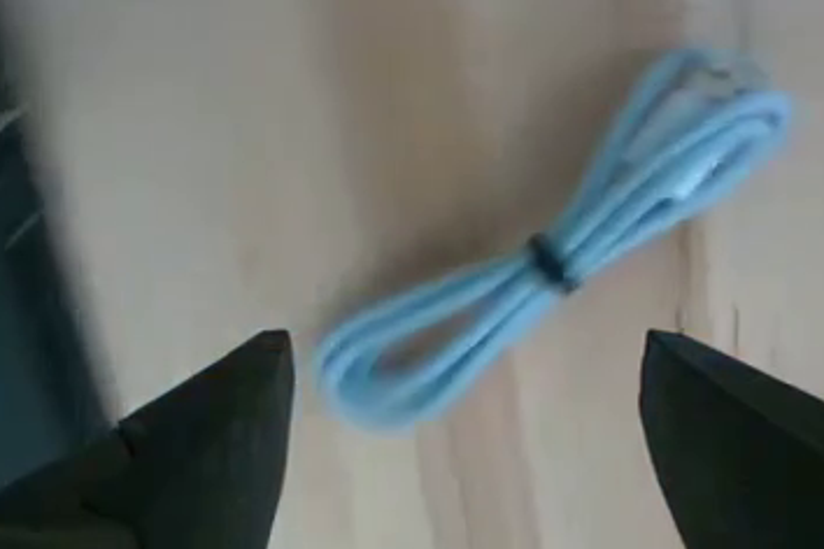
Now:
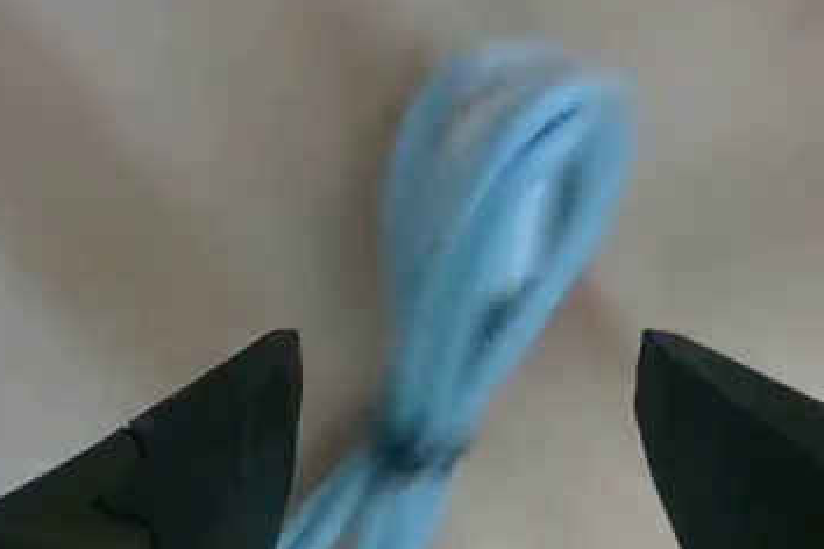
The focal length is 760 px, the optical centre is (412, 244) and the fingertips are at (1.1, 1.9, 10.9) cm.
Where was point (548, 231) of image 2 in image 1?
[706, 179]
